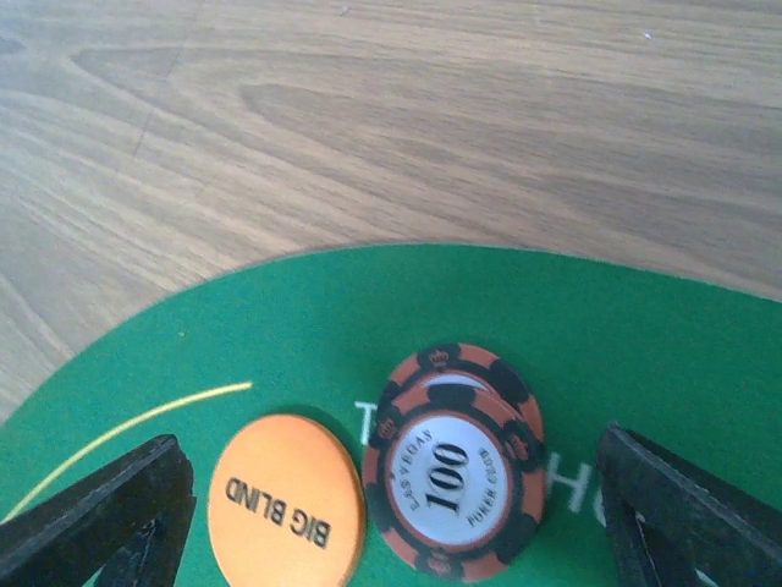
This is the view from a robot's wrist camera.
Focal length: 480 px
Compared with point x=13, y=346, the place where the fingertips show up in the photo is lower.
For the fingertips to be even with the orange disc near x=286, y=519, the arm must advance 1.3 cm.
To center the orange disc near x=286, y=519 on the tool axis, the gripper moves 2.8 cm to the left and 3.4 cm down.
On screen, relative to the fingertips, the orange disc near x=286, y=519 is lower.
